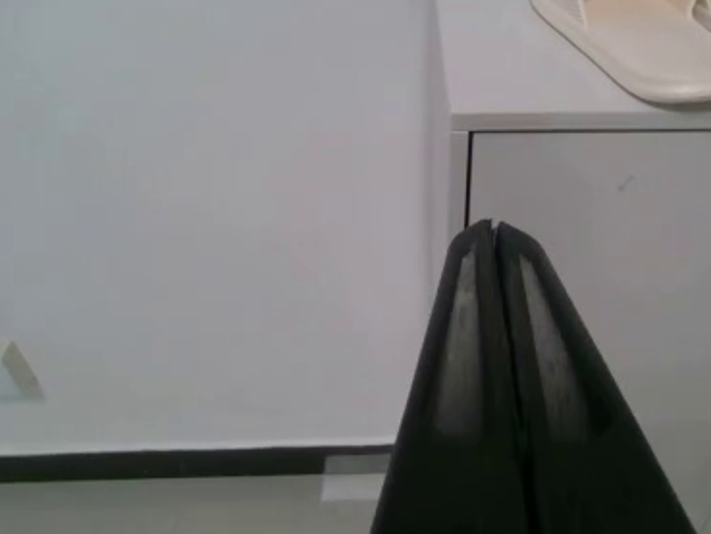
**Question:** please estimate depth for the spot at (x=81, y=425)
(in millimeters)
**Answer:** 780

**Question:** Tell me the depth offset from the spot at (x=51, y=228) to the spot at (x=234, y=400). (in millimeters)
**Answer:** 141

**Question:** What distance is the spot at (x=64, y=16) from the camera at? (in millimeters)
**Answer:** 490

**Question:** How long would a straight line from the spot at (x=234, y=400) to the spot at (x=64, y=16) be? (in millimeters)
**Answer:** 429

